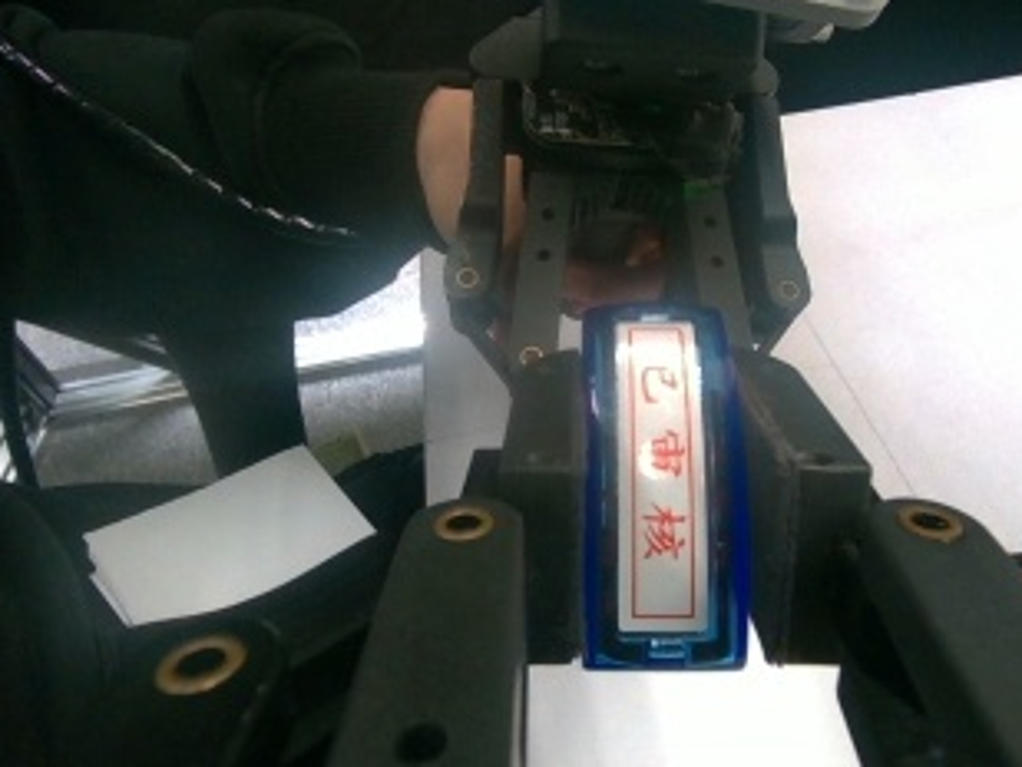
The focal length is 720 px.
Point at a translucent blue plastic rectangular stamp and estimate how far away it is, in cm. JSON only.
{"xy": [663, 533], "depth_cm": 8.6}
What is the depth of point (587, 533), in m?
0.086
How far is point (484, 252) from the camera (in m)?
0.159
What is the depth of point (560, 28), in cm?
13.2
